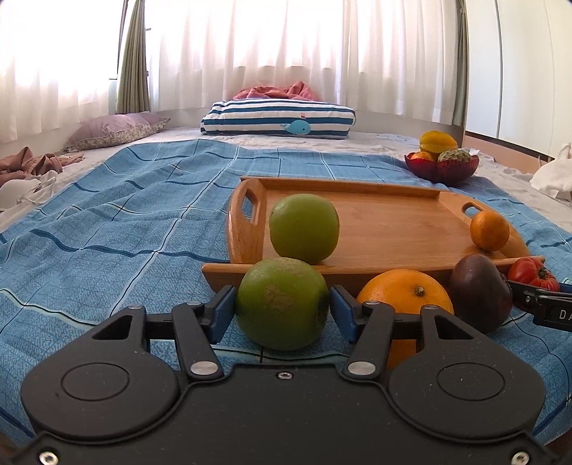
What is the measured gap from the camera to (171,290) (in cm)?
19.1

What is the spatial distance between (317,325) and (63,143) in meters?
1.565

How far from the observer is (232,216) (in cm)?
24.4

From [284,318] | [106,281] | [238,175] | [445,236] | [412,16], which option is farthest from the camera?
[412,16]

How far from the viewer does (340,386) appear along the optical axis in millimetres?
55

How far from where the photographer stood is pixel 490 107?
43.26 inches

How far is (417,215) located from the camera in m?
0.353

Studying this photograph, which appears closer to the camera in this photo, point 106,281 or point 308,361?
point 308,361

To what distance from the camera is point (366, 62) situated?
145.6cm

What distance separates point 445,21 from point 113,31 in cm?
228.1

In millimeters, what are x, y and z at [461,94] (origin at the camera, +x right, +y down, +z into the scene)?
(1263, -983, 1433)

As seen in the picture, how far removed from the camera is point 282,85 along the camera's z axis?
1.553m

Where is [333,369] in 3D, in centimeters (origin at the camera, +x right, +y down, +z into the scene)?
(1.2, 3.5, 6.2)

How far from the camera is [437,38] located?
1.307 meters

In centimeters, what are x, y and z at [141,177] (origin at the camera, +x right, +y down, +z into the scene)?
(-26.5, -9.8, 43.4)

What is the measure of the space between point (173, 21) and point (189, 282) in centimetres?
192.3

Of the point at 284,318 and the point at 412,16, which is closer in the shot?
the point at 284,318

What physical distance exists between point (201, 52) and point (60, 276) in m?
1.761

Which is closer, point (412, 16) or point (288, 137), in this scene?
point (288, 137)

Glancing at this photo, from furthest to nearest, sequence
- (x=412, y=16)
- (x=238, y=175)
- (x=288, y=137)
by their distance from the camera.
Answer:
(x=412, y=16), (x=288, y=137), (x=238, y=175)

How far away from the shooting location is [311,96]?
148.0 cm

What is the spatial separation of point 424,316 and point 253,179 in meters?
0.325

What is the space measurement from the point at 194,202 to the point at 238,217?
0.136 metres
